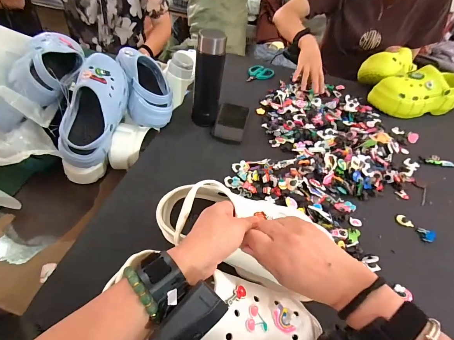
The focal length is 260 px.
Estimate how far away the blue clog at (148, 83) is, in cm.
66.8
